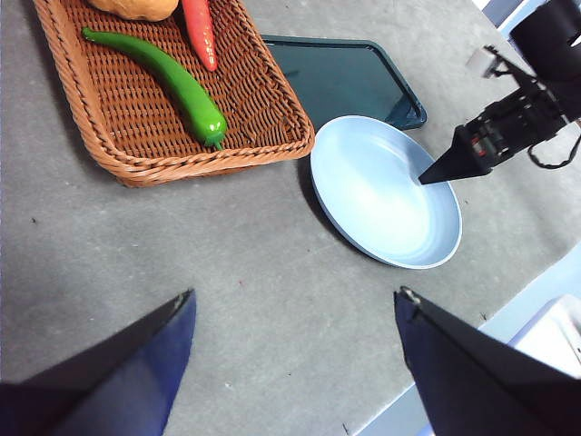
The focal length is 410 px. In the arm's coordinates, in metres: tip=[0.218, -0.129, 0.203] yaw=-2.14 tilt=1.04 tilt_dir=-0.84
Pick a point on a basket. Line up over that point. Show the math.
Basket: pixel (273, 109)
Where the gripper would land: (181, 416)
Offset right in the image ≈ 0.037 m
Offset up in the image ≈ 0.266 m
Image right, in the arm's axes = (cos(yaw), sin(yaw)) = (cos(-2.14), sin(-2.14)) = (-0.539, -0.842)
Image up, in the arm's axes = (-sin(yaw), cos(yaw)) = (0.842, -0.539)
Move = offset right · image right + offset up · image up = 0.037 · (-0.539, -0.842) + 0.266 · (0.842, -0.539) = (0.204, -0.175) m
Target = tip + move = (0.218, -0.129) + (0.204, -0.175) = (0.422, -0.304) m
Length of the move = √(0.204² + (-0.175)²) = 0.269 m
Already lined up (within 0.02 m)? 0.269 ≥ 0.02, so no
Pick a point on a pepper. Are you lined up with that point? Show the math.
Pepper: pixel (162, 76)
Where the gripper would land: (181, 416)
Offset right in the image ≈ -0.068 m
Offset up in the image ≈ 0.272 m
Image right, in the arm's axes = (cos(yaw), sin(yaw)) = (cos(-2.14), sin(-2.14)) = (-0.539, -0.842)
Image up, in the arm's axes = (-sin(yaw), cos(yaw)) = (0.842, -0.539)
Move = offset right · image right + offset up · image up = -0.068 · (-0.539, -0.842) + 0.272 · (0.842, -0.539) = (0.266, -0.089) m
Target = tip + move = (0.218, -0.129) + (0.266, -0.089) = (0.484, -0.218) m
Length of the move = √(0.266² + (-0.089)²) = 0.280 m
Lined up (within 0.02 m)? 0.280 ≥ 0.02, so no
